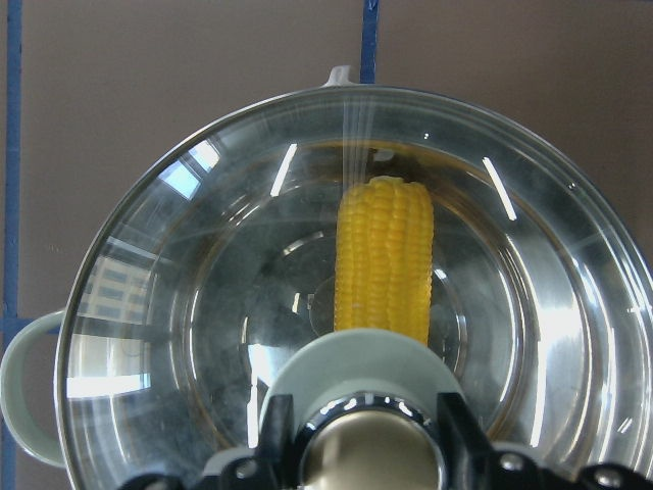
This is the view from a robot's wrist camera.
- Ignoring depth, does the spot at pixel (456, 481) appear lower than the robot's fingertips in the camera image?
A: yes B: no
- A
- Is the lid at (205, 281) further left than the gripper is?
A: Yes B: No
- A
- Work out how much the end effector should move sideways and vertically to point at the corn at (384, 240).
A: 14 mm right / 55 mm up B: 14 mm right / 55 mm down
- A
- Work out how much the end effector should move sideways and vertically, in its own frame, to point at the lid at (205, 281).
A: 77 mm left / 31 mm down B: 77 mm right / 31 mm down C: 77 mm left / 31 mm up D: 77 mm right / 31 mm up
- C
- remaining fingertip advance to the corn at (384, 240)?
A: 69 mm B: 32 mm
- A
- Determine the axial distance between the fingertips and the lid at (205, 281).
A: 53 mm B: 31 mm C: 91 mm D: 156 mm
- C
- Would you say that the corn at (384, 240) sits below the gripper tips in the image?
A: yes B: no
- B
